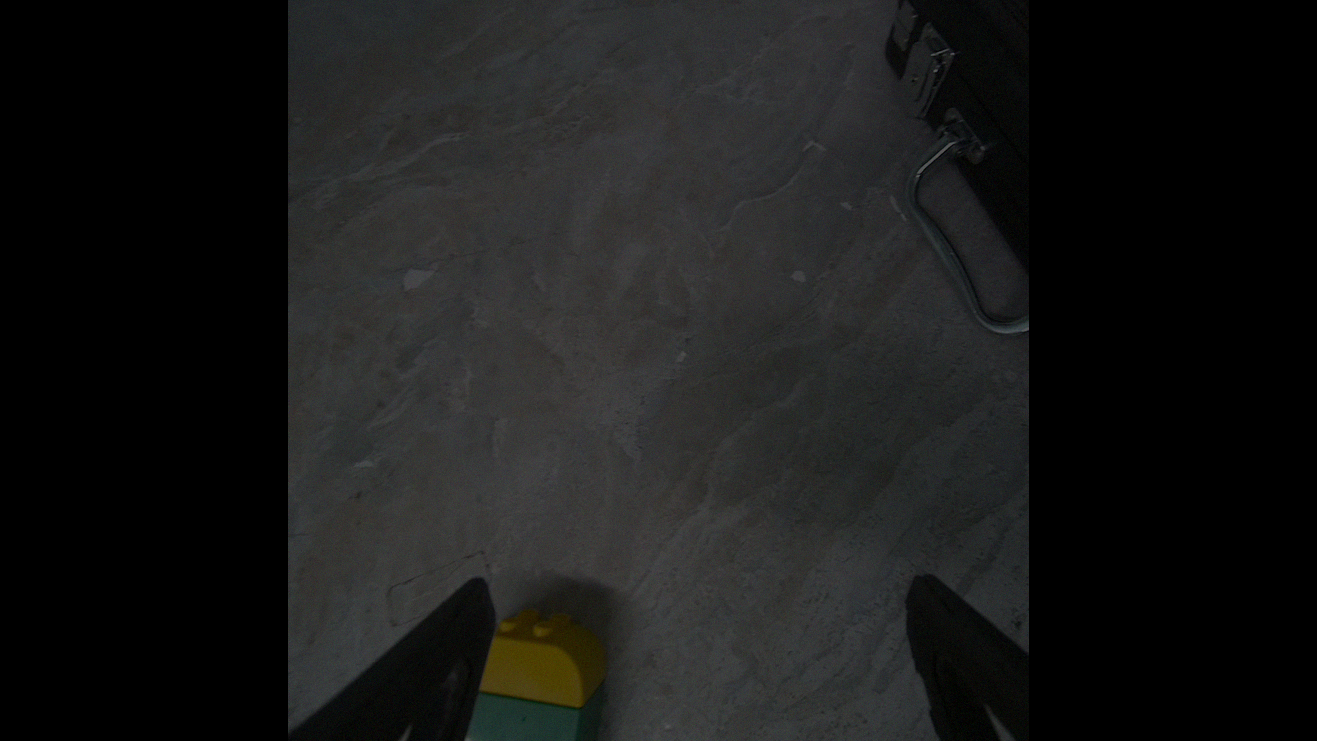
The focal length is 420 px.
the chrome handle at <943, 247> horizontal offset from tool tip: Right 14.4 cm.
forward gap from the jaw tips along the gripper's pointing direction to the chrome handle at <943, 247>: 18.5 cm.
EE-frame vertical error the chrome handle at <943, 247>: Up 3.7 cm.
